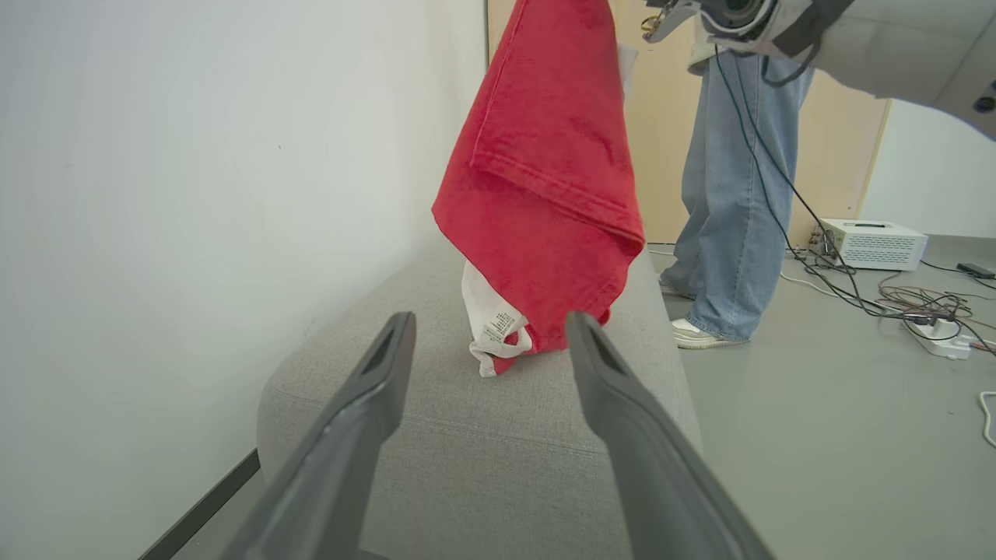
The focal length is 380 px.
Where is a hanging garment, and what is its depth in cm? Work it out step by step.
Pixel: (544, 179)
Endpoints: (437, 198), (632, 170)
Apparent size = sqrt((632 - 437)^2 + (198 - 170)^2) = 197 px
True size: about 19.3 cm
Distance = focal length * true size / apparent size = 380 * 19.3 / 197 = 37.2 cm
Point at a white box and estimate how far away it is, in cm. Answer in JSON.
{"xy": [871, 243], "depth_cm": 168.8}
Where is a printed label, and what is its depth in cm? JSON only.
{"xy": [492, 323], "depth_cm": 41.6}
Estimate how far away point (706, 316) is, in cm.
117.1
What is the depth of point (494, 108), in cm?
33.5
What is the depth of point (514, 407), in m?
0.436
